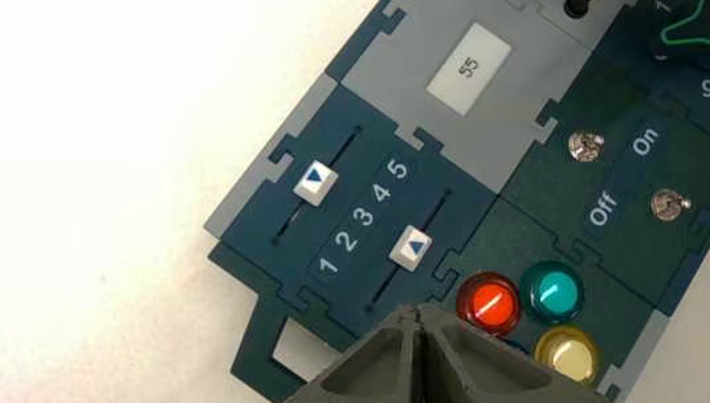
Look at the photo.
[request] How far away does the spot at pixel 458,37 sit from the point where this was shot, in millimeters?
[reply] 311
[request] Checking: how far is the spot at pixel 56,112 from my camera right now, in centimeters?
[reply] 37.4
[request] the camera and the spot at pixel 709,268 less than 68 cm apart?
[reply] Yes
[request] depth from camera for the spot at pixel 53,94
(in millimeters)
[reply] 376
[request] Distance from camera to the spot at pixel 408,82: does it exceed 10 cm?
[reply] Yes
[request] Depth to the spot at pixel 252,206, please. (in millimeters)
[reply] 283
